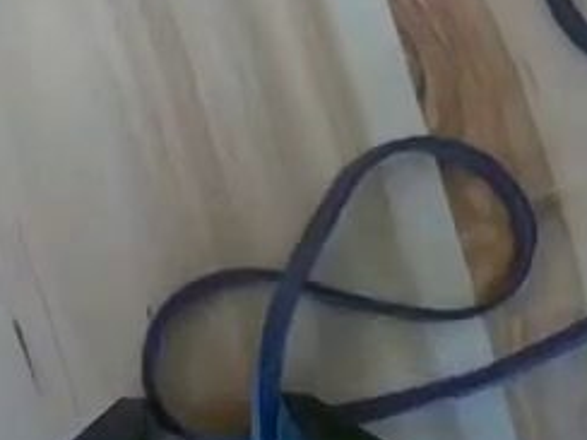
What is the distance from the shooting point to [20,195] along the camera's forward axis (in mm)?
104

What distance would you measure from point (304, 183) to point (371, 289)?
0.017 metres

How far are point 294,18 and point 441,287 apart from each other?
0.139ft

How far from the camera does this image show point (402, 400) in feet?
0.359

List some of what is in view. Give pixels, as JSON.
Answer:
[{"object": "twisted dark band", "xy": [436, 311]}]

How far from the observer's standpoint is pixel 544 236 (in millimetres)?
116

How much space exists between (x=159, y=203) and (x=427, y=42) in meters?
0.043

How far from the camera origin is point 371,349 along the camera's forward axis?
0.360 feet

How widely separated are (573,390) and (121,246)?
0.215ft

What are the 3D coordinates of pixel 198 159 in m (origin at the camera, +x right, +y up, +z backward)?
(-0.013, 0.008, -0.109)

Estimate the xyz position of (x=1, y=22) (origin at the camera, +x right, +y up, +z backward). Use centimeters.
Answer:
(-4.1, 2.8, -10.6)

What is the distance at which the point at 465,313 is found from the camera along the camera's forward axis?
112 mm

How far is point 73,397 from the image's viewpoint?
0.335 ft

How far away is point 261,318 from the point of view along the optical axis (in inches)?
4.24

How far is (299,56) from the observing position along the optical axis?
0.113m
